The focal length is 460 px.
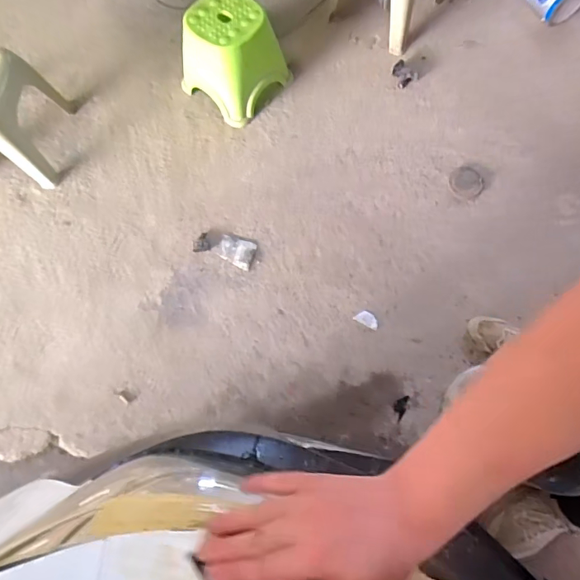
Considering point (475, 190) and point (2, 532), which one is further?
point (475, 190)

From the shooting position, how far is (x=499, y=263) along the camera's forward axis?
1350mm

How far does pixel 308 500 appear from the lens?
0.38m

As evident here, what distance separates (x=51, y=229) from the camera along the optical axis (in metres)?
1.45

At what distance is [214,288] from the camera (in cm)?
138.1

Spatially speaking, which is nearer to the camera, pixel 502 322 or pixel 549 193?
pixel 502 322

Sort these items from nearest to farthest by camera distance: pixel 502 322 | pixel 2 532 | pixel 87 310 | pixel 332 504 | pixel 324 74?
pixel 332 504, pixel 2 532, pixel 502 322, pixel 87 310, pixel 324 74

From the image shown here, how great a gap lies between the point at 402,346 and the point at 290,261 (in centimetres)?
41.1

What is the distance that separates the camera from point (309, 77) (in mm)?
1603

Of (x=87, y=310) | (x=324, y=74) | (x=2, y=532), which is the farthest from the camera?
(x=324, y=74)

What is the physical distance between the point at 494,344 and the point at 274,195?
787 mm

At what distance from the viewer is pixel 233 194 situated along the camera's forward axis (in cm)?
146.2

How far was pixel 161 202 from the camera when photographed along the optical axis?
4.797ft

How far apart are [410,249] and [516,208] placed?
37.6 centimetres

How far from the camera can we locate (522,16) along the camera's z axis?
1.58 meters

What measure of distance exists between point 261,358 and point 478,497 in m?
1.00

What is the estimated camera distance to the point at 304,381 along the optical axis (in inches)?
50.98

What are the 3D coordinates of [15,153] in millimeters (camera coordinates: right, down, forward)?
(-809, -403, 1353)

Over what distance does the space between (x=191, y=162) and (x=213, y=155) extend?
0.245 ft

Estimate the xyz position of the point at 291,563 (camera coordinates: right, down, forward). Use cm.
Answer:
(0.2, 20.1, 35.7)

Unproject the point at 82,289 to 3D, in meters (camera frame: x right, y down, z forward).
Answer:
(-0.618, -0.006, 1.393)

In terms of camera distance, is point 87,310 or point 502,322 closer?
point 502,322

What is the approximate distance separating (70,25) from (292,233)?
1237mm
